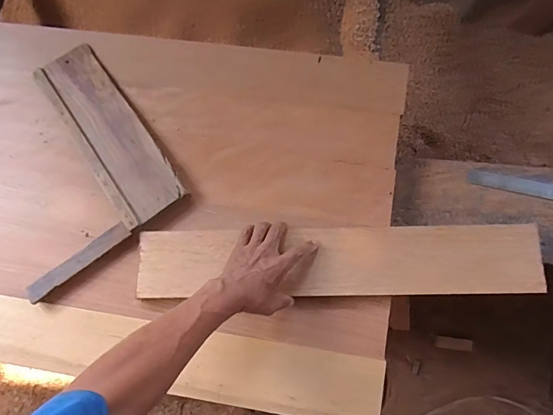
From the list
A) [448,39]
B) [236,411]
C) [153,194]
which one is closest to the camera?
[153,194]

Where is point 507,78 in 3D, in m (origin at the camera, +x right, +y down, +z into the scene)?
(0.594, -0.332, 1.017)

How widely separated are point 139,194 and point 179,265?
0.144 metres

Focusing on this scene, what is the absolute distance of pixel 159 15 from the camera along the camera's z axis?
0.949 m

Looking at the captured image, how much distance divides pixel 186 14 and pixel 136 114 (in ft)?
1.107

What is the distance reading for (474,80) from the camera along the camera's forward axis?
1017mm

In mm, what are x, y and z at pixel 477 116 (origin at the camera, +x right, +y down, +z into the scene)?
(512, -232, 1006)

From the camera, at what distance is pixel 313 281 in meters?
0.631

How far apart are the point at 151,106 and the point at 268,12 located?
0.398m

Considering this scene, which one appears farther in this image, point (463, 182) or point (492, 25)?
point (492, 25)

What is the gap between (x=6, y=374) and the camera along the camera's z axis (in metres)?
1.361

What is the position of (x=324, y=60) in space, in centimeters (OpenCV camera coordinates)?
(8.9, -27.4, 75.5)

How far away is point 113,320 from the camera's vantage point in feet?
2.216

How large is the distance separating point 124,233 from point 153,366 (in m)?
0.293

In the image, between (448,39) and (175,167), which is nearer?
(175,167)

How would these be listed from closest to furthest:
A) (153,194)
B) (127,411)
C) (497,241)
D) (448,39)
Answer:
(127,411)
(497,241)
(153,194)
(448,39)

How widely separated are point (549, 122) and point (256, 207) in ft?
2.671

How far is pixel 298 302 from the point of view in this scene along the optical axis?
24.86 inches

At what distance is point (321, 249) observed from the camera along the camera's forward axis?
0.638m

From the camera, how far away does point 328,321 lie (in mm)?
618

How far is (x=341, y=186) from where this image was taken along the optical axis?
2.231ft

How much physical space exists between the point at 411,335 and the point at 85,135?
40.84 inches

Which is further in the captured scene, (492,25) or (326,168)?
(492,25)
